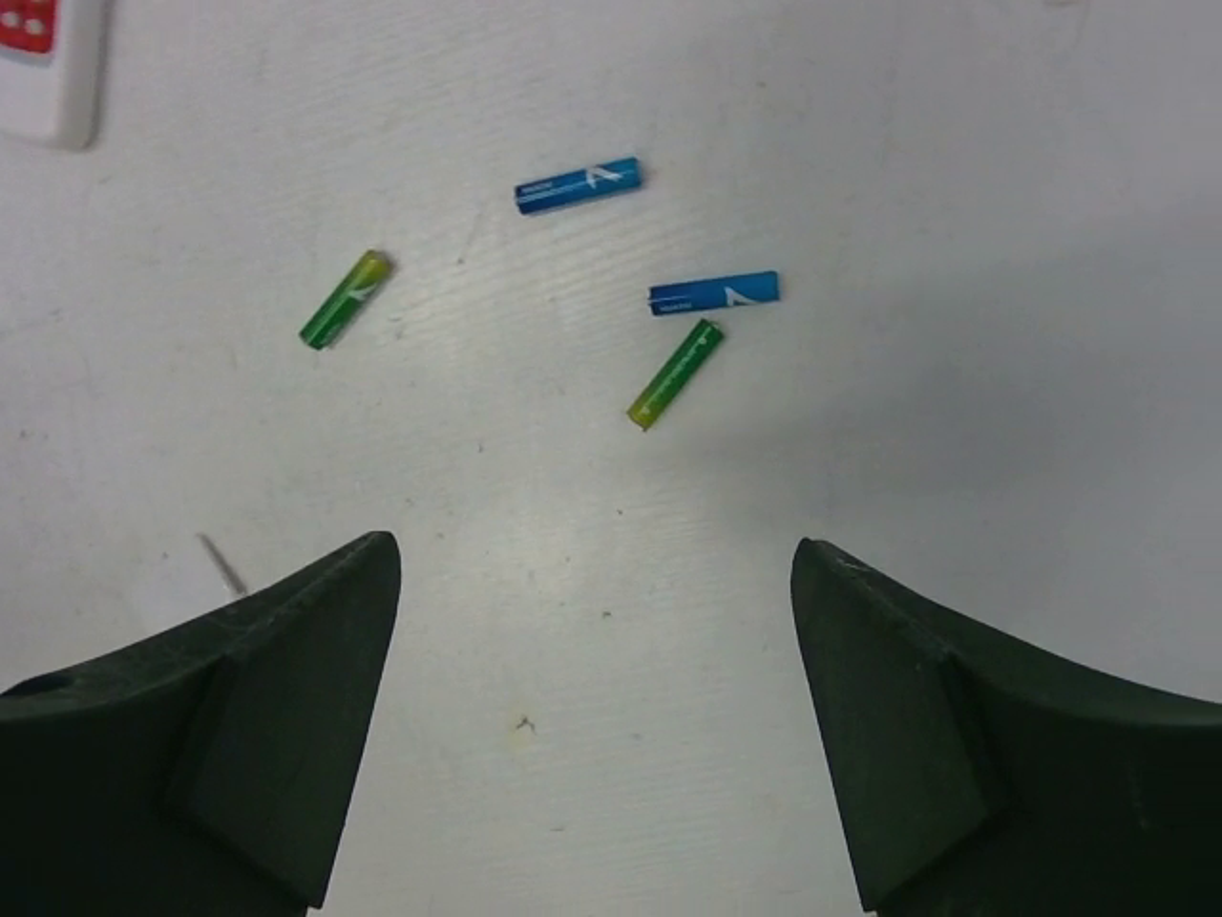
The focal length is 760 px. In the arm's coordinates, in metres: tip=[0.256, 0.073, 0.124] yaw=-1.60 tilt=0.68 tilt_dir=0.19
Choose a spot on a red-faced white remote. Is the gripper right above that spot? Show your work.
Red-faced white remote: at (48, 37)
Spot straight below the gripper: (658, 436)
Offset right in the picture ≈ -0.216 m
Offset up in the picture ≈ 0.138 m
Picture right, in the arm's axes = (cos(yaw), sin(yaw)) = (cos(-1.60), sin(-1.60)) = (-0.029, -1.000)
Picture up, in the arm's axes = (-sin(yaw), cos(yaw)) = (1.000, -0.029)
Move = offset right × picture right + offset up × picture up = -0.216 × (-0.029, -1.000) + 0.138 × (1.000, -0.029) = (0.144, 0.212) m
Target = tip + move = (0.256, 0.073) + (0.144, 0.212) = (0.400, 0.285) m
Distance to move = √(0.144² + 0.212²) = 0.256 m
Lined up (within 0.02 m)? 0.256 ≥ 0.02, so no
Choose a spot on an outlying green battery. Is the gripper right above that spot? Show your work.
Outlying green battery: at (707, 335)
Spot straight below the gripper: (658, 436)
Offset right in the picture ≈ 0.017 m
Offset up in the picture ≈ 0.038 m
Picture right, in the arm's axes = (cos(yaw), sin(yaw)) = (cos(-1.60), sin(-1.60)) = (-0.029, -1.000)
Picture up, in the arm's axes = (-sin(yaw), cos(yaw)) = (1.000, -0.029)
Move = offset right × picture right + offset up × picture up = 0.017 × (-0.029, -1.000) + 0.038 × (1.000, -0.029) = (0.038, -0.018) m
Target = tip + move = (0.256, 0.073) + (0.038, -0.018) = (0.294, 0.055) m
Distance to move = √(0.038² + (-0.018)²) = 0.042 m
Lined up (within 0.02 m)? 0.042 ≥ 0.02, so no
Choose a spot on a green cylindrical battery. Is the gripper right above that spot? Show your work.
Green cylindrical battery: at (371, 272)
Spot straight below the gripper: (658, 436)
Offset right in the picture ≈ -0.104 m
Offset up in the picture ≈ 0.058 m
Picture right, in the arm's axes = (cos(yaw), sin(yaw)) = (cos(-1.60), sin(-1.60)) = (-0.029, -1.000)
Picture up, in the arm's axes = (-sin(yaw), cos(yaw)) = (1.000, -0.029)
Move = offset right × picture right + offset up × picture up = -0.104 × (-0.029, -1.000) + 0.058 × (1.000, -0.029) = (0.061, 0.102) m
Target = tip + move = (0.256, 0.073) + (0.061, 0.102) = (0.317, 0.175) m
Distance to move = √(0.061² + 0.102²) = 0.119 m
Lined up (within 0.02 m)? 0.119 ≥ 0.02, so no
